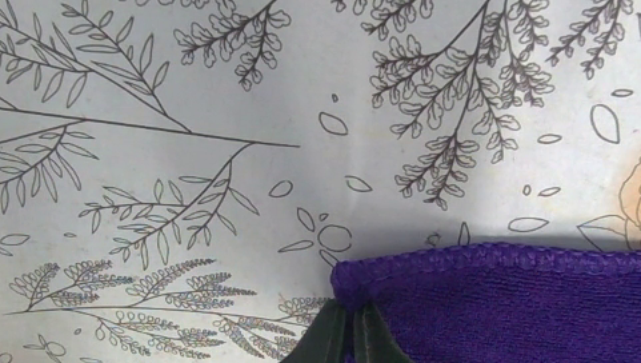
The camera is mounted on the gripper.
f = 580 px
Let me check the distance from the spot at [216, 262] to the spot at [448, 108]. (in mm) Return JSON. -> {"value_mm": 70}
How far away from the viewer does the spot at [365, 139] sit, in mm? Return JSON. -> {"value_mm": 125}
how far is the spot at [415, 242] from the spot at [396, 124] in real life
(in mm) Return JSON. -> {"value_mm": 30}
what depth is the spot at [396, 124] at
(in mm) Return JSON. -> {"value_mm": 122}
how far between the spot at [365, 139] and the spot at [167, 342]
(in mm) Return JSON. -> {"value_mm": 87}
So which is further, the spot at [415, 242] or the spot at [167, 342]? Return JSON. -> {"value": "spot at [167, 342]"}
